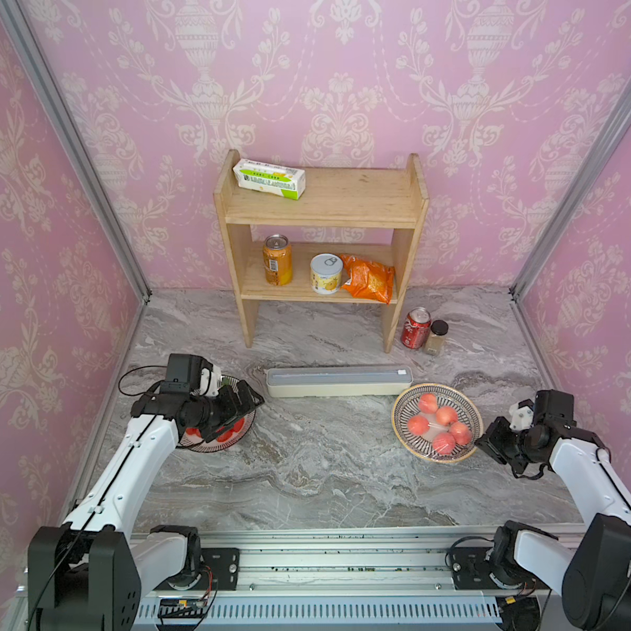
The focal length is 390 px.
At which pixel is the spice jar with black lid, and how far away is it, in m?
(435, 345), 1.040 m
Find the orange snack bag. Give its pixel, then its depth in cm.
(367, 279), 89.1 cm
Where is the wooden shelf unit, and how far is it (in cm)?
(324, 235), 110.5 cm
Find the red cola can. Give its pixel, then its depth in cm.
(415, 330), 102.6 cm
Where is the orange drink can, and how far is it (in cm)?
(277, 253), 86.6 cm
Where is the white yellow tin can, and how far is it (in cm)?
(326, 269), 90.2 cm
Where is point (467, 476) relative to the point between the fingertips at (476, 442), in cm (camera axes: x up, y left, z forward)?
-7.4, 2.0, -0.2
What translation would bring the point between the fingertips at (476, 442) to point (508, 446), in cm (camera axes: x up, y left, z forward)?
2.7, -1.2, -11.7
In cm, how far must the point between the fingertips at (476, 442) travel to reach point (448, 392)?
14.1
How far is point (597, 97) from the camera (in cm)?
82.6
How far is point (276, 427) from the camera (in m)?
0.946
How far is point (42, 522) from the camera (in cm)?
81.3
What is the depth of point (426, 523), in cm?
80.7
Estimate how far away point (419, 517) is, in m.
0.817
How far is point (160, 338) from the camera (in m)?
1.119
